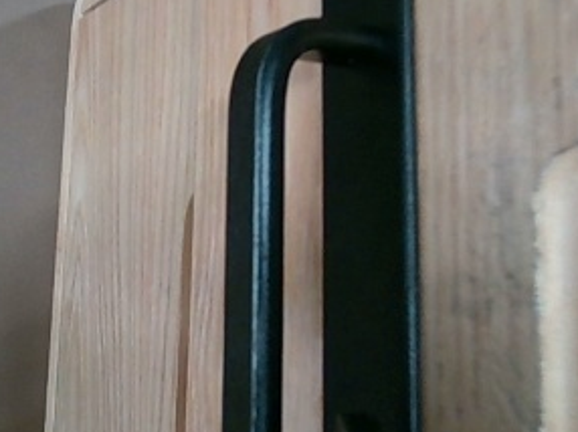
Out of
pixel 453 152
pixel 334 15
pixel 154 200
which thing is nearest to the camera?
pixel 453 152

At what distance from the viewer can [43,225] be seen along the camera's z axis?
384mm

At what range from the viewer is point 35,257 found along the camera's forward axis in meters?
0.382

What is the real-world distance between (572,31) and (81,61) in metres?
0.276

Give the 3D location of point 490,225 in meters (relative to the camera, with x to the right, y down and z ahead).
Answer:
(0.036, 0.001, 0.152)

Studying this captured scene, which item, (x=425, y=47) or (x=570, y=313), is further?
(x=425, y=47)

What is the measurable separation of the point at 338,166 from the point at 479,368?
5.4 cm

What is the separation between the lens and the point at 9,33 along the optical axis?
0.372 meters

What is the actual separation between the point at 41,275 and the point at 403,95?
26.7 centimetres

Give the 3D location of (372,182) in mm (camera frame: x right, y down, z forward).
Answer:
(17, -8, 174)

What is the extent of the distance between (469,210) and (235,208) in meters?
0.052

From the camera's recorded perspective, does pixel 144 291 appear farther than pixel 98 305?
No

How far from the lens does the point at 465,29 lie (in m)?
0.158

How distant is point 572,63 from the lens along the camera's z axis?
0.138 metres

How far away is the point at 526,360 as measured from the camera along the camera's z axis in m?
0.146

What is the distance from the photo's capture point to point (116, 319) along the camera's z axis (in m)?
0.308

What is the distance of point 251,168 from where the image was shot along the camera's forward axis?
162 mm

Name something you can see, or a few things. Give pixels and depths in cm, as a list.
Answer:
- black handle bar (251, 328): 16.1 cm
